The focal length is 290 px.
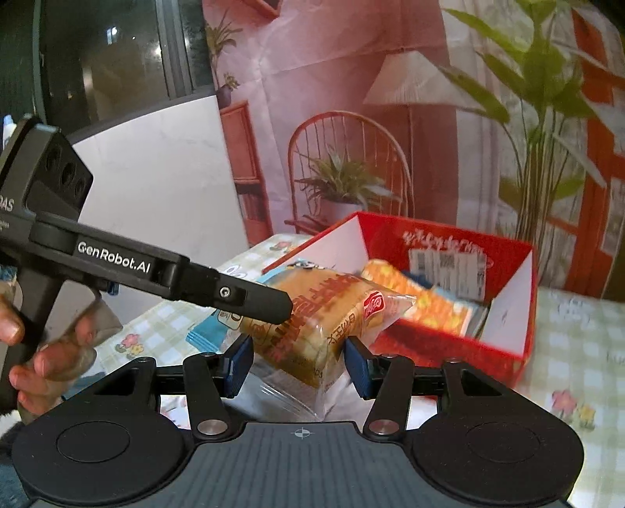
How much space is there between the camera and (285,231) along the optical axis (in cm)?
106.4

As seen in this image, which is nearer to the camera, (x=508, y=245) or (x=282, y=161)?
(x=508, y=245)

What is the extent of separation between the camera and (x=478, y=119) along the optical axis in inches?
17.27

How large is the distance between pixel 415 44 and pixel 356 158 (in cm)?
34.2

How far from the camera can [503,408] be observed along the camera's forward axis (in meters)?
0.05

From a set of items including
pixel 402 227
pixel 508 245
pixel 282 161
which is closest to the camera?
pixel 508 245

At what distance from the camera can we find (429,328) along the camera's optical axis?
229 millimetres

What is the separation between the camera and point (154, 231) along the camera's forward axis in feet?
3.87

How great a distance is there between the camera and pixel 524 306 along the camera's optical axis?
23.9cm

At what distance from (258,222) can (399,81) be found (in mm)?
783

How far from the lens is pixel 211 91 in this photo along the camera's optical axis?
3.619 ft

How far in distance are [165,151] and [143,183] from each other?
0.17 metres

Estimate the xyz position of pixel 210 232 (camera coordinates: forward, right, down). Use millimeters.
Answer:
(1299, -404, -182)

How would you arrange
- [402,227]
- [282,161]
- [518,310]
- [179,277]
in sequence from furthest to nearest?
[282,161] > [402,227] > [518,310] > [179,277]

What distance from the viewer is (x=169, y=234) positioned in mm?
1218

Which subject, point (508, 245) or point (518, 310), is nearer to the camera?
point (518, 310)

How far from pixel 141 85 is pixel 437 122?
1.30 m

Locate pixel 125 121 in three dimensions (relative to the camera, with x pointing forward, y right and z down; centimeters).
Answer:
(98.9, -75.8, -66.2)

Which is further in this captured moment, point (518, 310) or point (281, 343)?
point (518, 310)

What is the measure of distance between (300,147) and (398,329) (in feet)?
2.34

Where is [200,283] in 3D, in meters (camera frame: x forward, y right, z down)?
(0.114, -0.039, 0.005)

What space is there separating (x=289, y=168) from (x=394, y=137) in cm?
39.1

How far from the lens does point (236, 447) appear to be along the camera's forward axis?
0.05 m
